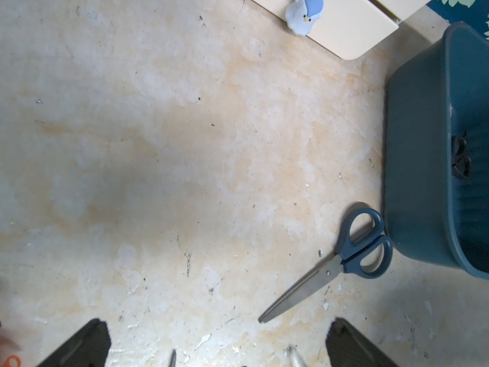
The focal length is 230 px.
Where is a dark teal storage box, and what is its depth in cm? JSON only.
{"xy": [437, 199], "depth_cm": 20.9}
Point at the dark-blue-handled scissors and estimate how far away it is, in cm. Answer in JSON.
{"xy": [349, 255], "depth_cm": 22.4}
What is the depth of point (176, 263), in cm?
17.1
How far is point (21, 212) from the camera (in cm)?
14.1
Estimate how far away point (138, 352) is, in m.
0.16
